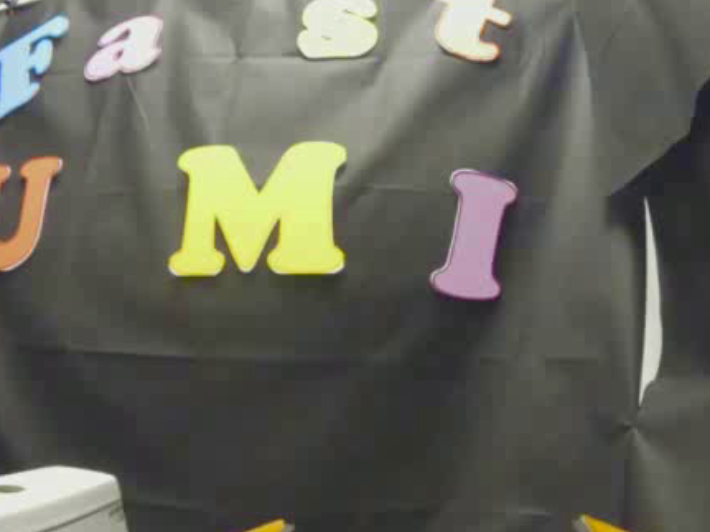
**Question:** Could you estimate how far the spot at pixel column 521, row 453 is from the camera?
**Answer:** about 1035 millimeters

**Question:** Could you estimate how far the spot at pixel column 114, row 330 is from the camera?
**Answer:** about 1163 millimeters

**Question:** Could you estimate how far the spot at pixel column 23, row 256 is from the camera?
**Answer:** about 1199 millimeters

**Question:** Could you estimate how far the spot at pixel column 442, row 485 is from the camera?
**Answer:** about 1083 millimeters

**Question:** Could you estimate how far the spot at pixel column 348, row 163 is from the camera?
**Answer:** about 1200 millimeters

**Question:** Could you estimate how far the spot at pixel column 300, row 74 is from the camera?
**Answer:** about 1260 millimeters

